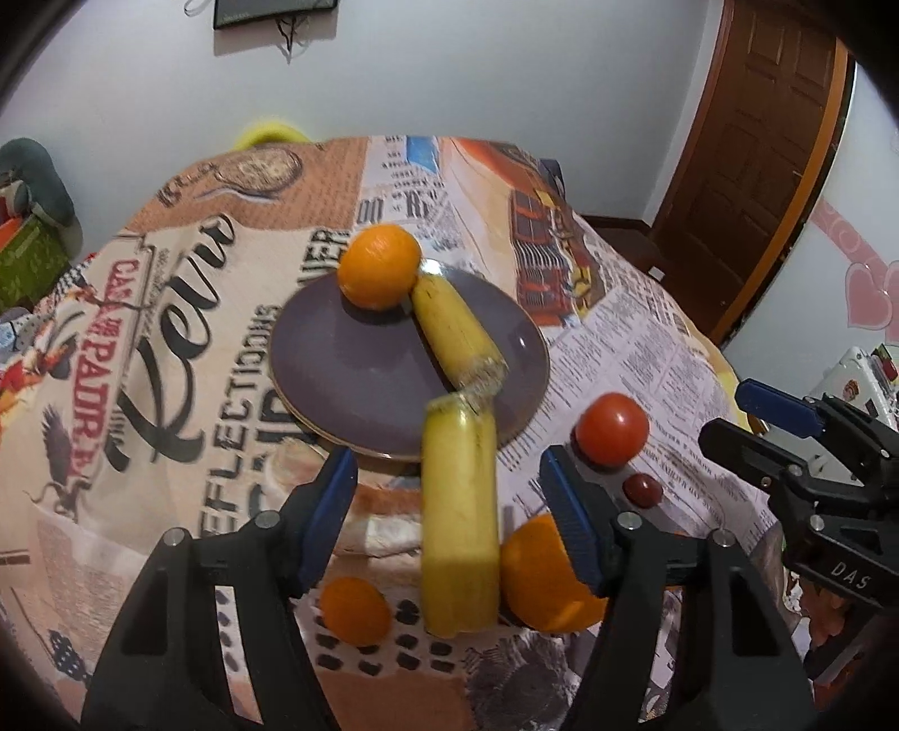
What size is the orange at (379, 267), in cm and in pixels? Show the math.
True span ≈ 6.5 cm
Edge pixels: (356, 306), (403, 229)
Span in the image = √((403 - 356)² + (306 - 229)²) = 90 px
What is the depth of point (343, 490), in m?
0.095
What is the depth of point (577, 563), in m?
0.075
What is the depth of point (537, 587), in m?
0.118
